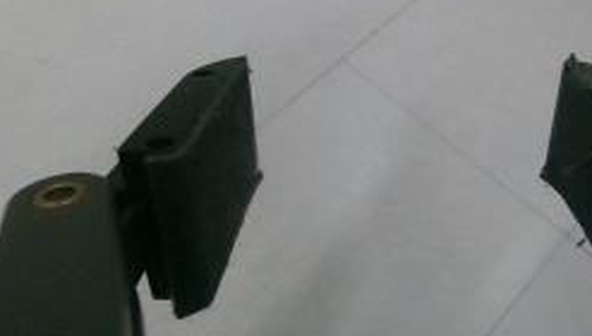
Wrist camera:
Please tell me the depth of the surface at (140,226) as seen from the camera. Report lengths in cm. about 8cm
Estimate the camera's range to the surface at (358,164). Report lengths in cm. about 16cm
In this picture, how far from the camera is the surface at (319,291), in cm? about 14cm
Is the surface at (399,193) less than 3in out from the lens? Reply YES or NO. NO
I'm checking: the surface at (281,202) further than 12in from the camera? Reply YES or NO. NO
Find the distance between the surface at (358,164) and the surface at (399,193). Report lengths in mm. about 16mm
